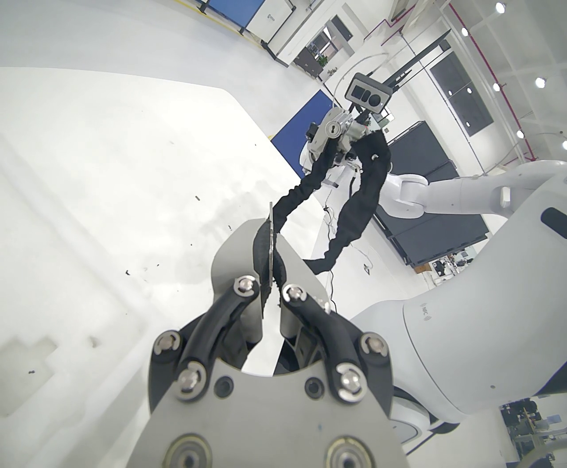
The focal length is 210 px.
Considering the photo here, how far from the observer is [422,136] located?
3.391 m

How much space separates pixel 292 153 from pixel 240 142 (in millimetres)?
705

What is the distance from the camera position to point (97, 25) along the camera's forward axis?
4.348ft

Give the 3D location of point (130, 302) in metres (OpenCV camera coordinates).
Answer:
(-0.161, 0.074, 0.237)

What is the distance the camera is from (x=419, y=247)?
4.137 metres

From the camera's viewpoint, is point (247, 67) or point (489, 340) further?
point (247, 67)

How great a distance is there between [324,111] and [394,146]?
3.333 metres

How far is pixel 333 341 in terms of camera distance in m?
0.070

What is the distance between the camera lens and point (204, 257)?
1.123ft

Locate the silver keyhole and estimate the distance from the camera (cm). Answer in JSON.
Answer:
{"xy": [332, 129], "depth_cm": 26.6}

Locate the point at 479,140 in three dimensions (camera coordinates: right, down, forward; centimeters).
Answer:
(469.6, -218.4, 443.2)

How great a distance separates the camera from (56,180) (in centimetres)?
24.0

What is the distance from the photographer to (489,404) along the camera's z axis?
0.282 metres

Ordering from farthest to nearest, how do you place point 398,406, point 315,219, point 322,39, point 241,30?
point 322,39, point 241,30, point 315,219, point 398,406

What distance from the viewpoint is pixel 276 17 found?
4.177 metres

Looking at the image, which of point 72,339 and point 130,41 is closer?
point 72,339

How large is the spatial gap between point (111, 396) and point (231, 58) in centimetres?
397.0

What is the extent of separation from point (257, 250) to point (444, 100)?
6384 mm
